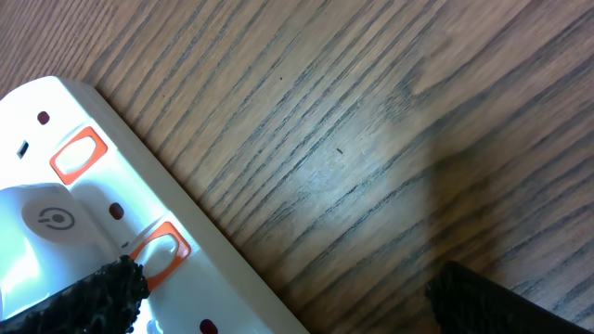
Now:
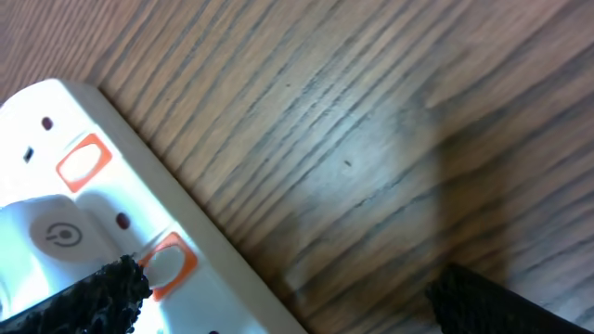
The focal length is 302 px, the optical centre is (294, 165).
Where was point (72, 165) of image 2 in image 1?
[67, 157]
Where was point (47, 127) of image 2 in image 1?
[44, 121]
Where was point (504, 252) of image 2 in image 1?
[493, 232]
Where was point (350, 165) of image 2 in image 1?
[341, 153]
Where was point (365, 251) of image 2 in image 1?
[358, 238]
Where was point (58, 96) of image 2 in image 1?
[55, 92]
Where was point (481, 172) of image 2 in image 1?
[467, 154]
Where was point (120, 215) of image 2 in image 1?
[113, 206]
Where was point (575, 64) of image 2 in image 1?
[548, 49]
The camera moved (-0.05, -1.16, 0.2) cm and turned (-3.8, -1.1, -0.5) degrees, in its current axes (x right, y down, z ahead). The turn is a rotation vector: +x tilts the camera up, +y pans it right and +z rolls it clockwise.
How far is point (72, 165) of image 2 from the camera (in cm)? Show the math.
In image 1: (67, 157)
Lens distortion: small
Corrected for the turn = (67, 157) rotated by (3.8, 1.1, 0.5) degrees = (75, 135)
Parallax in y = 135 − 165 = -30 px
Pixels from centre = 135 − 165 = -30 px
Depth = (focal length × move down − pixels from centre × move ahead) ÷ parallax = (302 × (-1.16) − (-30) × 0.2) ÷ (-30) = (-350.32 − (-6)) ÷ (-30) = -344.32 ÷ (-30) = 11.5 cm
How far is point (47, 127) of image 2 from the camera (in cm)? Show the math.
In image 1: (44, 121)
Lens distortion: small
Corrected for the turn = (44, 121) rotated by (3.8, 1.1, 0.5) degrees = (51, 99)
Parallax in y = 99 − 127 = -28 px
Pixels from centre = 99 − 165 = -66 px
Depth = (focal length × move down − pixels from centre × move ahead) ÷ parallax = (302 × (-1.16) − (-66) × 0.2) ÷ (-28) = (-350.32 − (-13.2)) ÷ (-28) = -337.12 ÷ (-28) = 12.0 cm
